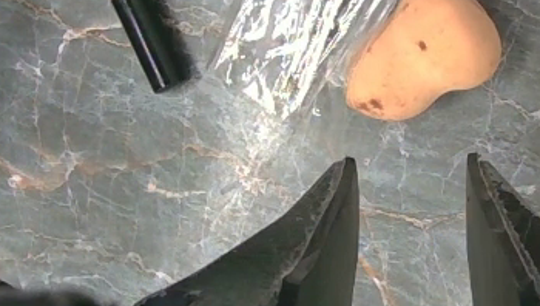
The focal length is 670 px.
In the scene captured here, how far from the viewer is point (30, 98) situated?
29.4 centimetres

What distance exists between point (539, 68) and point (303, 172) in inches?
3.75

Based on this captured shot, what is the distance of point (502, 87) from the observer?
8.79 inches

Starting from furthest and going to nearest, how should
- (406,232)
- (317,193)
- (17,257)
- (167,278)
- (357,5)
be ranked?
(17,257) → (167,278) → (406,232) → (357,5) → (317,193)

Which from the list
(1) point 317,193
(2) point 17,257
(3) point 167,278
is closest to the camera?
(1) point 317,193

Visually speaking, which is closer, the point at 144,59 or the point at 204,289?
the point at 204,289

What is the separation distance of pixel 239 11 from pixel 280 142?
51 mm

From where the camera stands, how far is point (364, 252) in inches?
9.93

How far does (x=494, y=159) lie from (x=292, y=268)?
0.522 feet

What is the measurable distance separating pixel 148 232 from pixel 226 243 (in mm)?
33

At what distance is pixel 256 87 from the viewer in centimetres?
25.4

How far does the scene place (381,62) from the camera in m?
0.205

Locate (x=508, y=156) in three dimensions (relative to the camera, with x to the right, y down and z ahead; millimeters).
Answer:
(84, 2, 226)

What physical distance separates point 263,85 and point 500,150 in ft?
0.297

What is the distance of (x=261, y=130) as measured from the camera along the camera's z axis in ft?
0.850

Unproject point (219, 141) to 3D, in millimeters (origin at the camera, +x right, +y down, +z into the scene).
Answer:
(-18, -5, 266)

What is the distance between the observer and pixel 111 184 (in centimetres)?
28.7

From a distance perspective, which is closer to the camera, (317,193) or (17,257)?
(317,193)

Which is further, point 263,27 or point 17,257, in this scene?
point 17,257

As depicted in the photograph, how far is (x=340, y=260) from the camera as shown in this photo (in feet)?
0.400

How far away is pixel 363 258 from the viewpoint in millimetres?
253

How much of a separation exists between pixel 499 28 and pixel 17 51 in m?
0.192

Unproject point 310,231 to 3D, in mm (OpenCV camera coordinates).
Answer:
(7, 12, 103)
